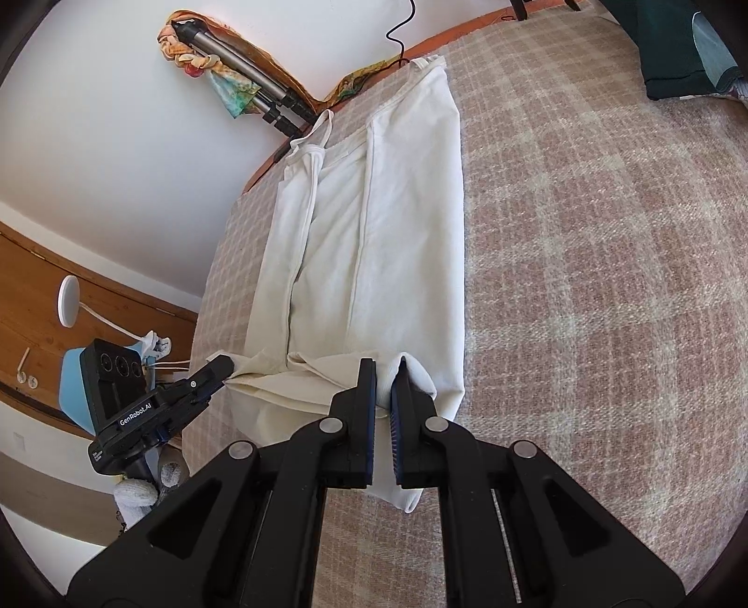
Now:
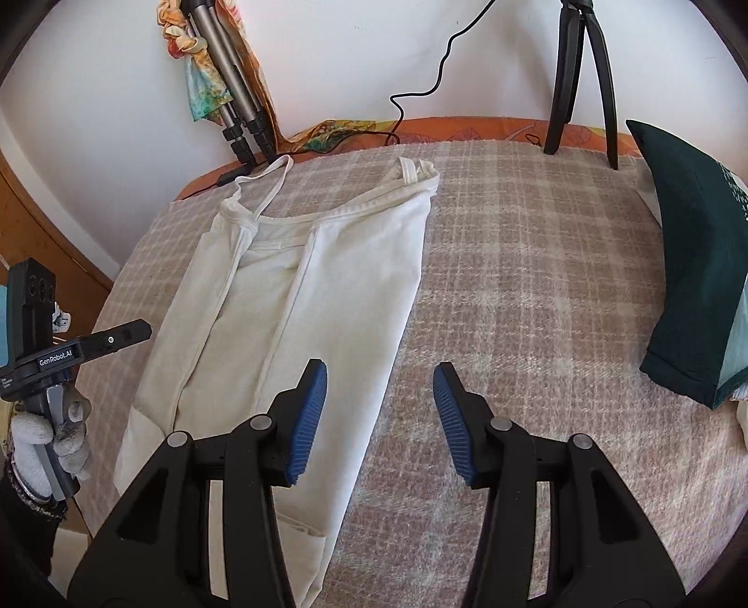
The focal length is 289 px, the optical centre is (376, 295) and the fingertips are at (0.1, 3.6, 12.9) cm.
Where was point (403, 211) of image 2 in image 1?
[427, 80]
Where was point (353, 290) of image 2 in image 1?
[414, 142]
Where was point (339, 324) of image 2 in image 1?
[412, 167]
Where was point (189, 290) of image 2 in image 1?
[280, 224]
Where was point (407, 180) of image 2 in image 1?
[422, 66]
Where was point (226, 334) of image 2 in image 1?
[323, 226]
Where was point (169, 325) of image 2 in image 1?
[270, 254]
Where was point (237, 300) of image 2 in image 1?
[325, 201]
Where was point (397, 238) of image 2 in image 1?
[430, 97]
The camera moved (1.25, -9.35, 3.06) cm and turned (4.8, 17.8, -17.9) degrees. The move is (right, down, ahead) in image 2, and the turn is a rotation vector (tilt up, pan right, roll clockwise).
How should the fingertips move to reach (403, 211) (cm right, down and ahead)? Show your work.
Same point in image 1: (427, 80)
Lens distortion: too large to triangulate
Depth by eye ≈ 18.4 cm
Right of the camera ≈ 1.8 cm
Down from the camera ≈ -5.5 cm
Offset = (right, down, depth) − fingertips = (1.8, -5.5, 18.4) − (0.1, 3.6, 12.9) = (1.7, -9.1, 5.5) cm
Would closing now pinch that exact spot? no
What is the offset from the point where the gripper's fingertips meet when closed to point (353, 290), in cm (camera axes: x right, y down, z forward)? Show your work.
Same point in image 1: (414, 142)
Lens distortion: too large to triangulate
Depth by eye ≈ 18.0 cm
Right of the camera = (x − centre x) × depth ÷ focal length = (353 − 376) × 18.0 ÷ 289 = -1.4 cm
Down from the camera = (y − centre y) × depth ÷ focal length = (290 − 295) × 18.0 ÷ 289 = -0.3 cm
Offset = (right, down, depth) − fingertips = (-1.4, -0.3, 18.0) − (0.1, 3.6, 12.9) = (-1.5, -3.9, 5.1) cm
Would closing now pinch that exact spot? no
